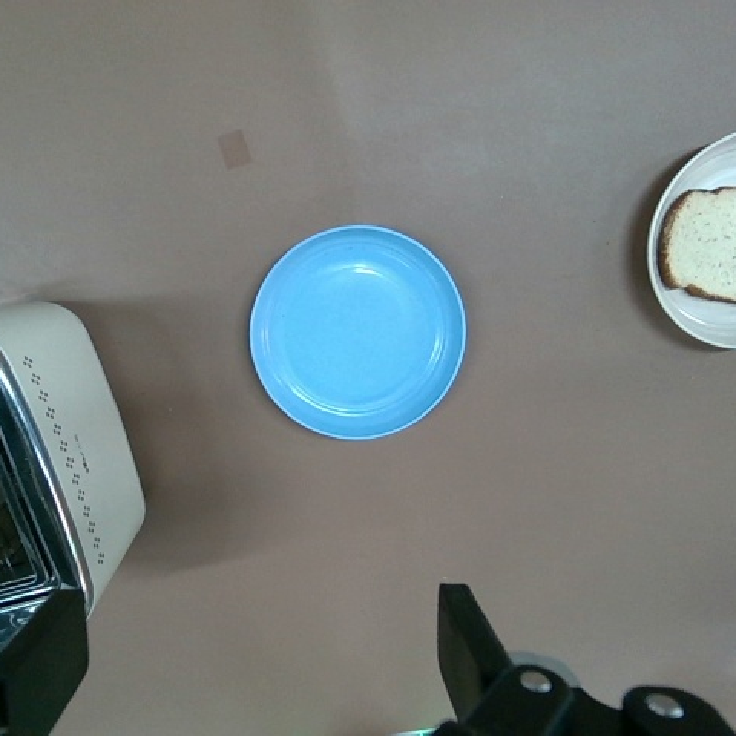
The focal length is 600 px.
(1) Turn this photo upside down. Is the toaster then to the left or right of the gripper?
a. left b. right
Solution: b
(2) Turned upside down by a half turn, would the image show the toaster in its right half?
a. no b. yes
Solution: b
